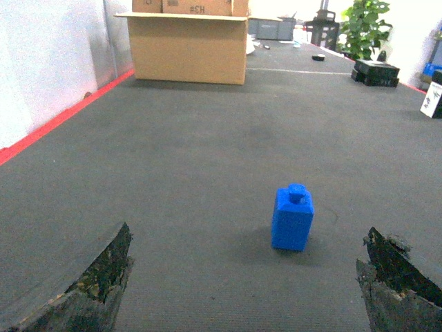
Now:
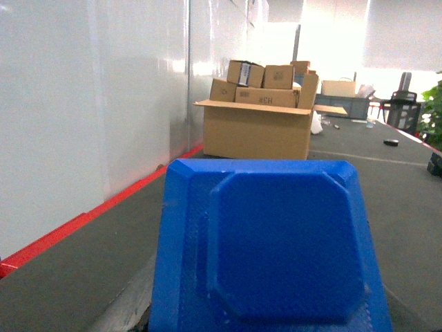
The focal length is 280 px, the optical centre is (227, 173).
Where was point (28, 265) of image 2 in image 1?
out of view
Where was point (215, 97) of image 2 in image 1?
[139, 8]
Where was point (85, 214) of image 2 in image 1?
[6, 148]
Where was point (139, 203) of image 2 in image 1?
[73, 130]
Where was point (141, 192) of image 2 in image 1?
[72, 120]
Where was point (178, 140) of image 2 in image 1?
[102, 63]
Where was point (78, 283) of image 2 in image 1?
[24, 210]
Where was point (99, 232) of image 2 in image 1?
[32, 161]
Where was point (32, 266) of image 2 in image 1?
out of view
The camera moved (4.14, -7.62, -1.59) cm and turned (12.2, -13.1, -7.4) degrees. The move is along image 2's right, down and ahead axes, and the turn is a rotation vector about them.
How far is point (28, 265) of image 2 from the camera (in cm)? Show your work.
Match in image 1: out of view, so can't triangulate
Depth ≈ 53.5 cm
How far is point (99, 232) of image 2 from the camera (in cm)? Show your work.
Match in image 1: (32, 161)
Lens distortion: small
Corrected for the turn = (32, 161) rotated by (-12.2, 13.1, 7.4) degrees = (114, 200)
Parallax in y = 200 - 232 = -32 px
Pixels from centre = 200 - 173 = 27 px
Depth = (focal length × move down - pixels from centre × move ahead) / parallax = (280 × (-7.62) - 27 × (-1.59)) / (-32) = (-2133.6 - (-42.93)) / (-32) = -2090.67 / (-32) = 65.3 cm
